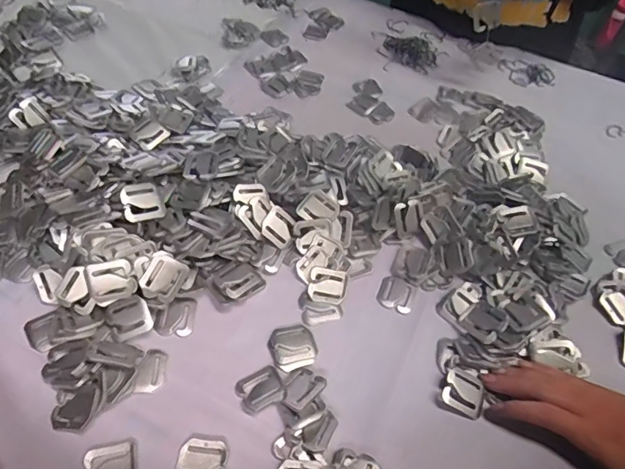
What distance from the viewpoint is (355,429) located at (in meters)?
0.413

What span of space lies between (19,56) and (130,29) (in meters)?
0.160

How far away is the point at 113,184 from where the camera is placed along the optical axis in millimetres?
484

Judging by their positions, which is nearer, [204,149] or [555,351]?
[555,351]

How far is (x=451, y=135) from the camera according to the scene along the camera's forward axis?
641 mm

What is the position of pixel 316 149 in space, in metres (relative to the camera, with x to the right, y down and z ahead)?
(0.005, -0.099, 0.572)

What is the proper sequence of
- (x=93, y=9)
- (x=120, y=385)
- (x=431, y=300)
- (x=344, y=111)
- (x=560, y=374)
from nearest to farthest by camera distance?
(x=120, y=385) < (x=560, y=374) < (x=431, y=300) < (x=344, y=111) < (x=93, y=9)

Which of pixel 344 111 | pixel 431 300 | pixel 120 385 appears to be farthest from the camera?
pixel 344 111

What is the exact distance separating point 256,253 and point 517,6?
0.561 meters

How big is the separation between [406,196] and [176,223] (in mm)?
244

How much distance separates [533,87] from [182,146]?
527 millimetres

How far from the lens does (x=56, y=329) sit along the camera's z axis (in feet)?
1.390

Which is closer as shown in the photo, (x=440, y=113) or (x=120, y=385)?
(x=120, y=385)

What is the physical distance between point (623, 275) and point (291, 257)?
35.2 cm

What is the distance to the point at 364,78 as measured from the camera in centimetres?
69.9

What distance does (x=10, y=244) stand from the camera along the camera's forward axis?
1.557 feet

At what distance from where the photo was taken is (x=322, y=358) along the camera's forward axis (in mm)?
447

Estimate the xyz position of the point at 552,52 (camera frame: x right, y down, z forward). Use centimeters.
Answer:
(39.5, -30.1, 81.4)

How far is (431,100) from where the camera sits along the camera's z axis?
685 millimetres

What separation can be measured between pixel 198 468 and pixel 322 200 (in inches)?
10.71

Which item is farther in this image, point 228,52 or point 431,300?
point 228,52

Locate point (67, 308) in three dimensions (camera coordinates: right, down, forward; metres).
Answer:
(-0.223, 0.067, 0.436)

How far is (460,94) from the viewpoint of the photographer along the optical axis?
0.700 m
